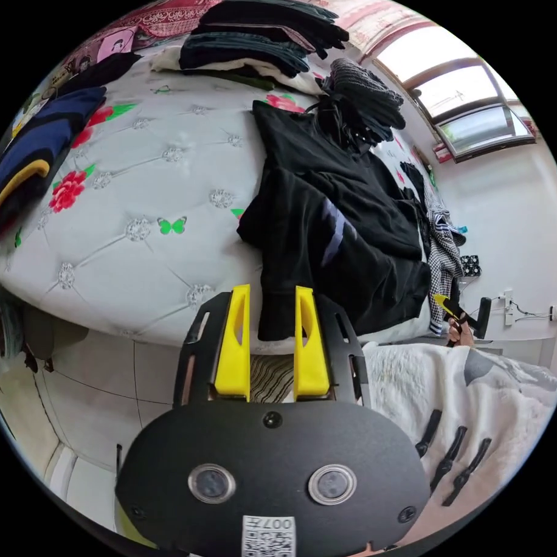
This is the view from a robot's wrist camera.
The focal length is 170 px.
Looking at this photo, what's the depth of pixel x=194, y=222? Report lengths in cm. 24.1 cm
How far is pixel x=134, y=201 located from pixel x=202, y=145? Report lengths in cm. 17.4 cm
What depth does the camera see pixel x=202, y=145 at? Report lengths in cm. 26.1 cm
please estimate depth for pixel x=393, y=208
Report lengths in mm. 461 mm
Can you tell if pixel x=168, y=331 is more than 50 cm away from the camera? no
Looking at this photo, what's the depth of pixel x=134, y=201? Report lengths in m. 0.198 m
